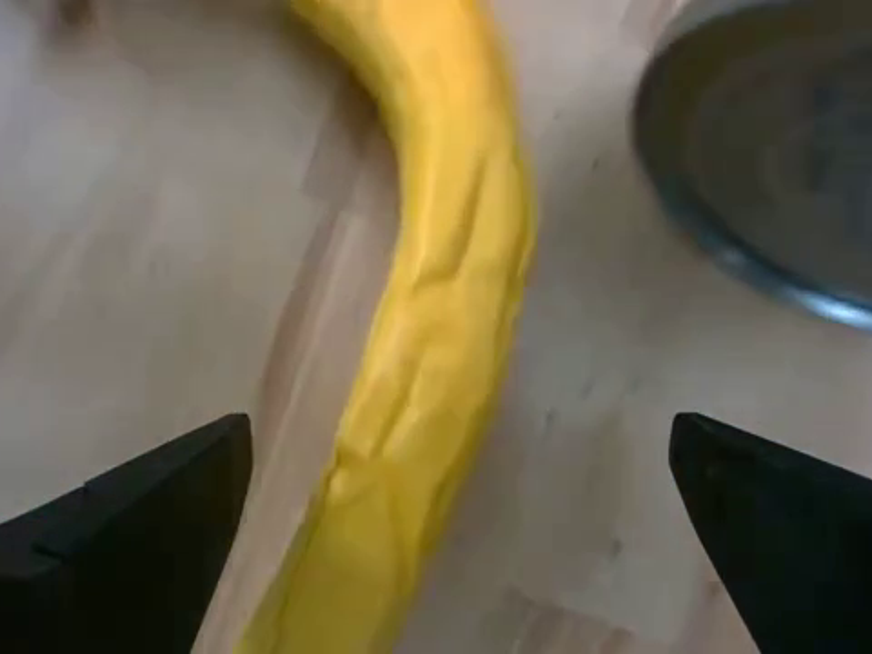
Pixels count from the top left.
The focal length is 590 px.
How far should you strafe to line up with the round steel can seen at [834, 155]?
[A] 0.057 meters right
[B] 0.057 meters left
A
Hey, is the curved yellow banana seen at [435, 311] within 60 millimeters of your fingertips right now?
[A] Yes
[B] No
A
